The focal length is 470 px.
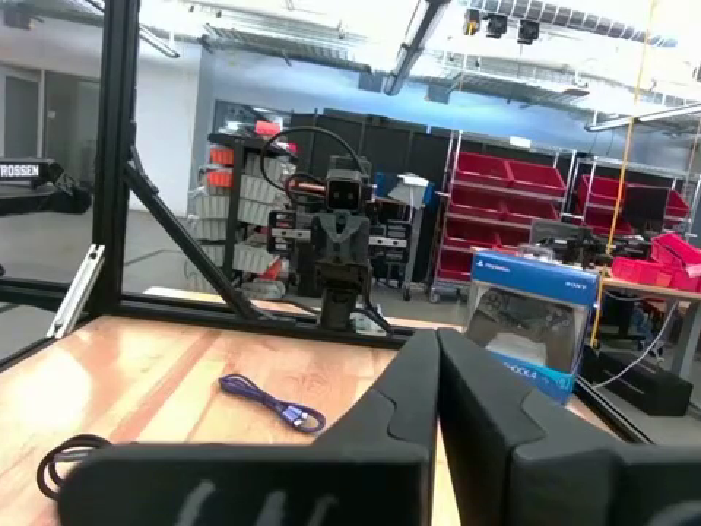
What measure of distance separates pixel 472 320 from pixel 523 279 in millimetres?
103

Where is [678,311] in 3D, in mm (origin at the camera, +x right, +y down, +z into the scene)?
(2177, 325, 2959)

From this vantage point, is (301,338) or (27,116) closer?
(301,338)

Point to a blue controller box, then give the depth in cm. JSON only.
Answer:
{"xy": [532, 313], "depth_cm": 63.3}

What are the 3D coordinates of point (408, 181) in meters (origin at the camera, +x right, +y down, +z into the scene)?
(0.479, -0.664, 3.860)

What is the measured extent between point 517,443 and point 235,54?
5.468 metres

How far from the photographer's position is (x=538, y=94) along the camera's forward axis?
15.266 ft

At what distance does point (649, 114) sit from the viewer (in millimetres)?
3915

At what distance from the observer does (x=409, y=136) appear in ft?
13.091

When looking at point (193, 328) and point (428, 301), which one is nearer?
point (193, 328)

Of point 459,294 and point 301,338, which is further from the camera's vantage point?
point 459,294

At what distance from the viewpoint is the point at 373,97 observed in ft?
16.188

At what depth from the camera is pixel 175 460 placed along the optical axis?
0.036 meters

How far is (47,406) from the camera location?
1.553 feet

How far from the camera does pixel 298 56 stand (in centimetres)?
484.5

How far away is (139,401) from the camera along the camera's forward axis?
1.654 feet

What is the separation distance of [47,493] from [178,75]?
5.163m

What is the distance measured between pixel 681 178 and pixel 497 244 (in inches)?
80.20
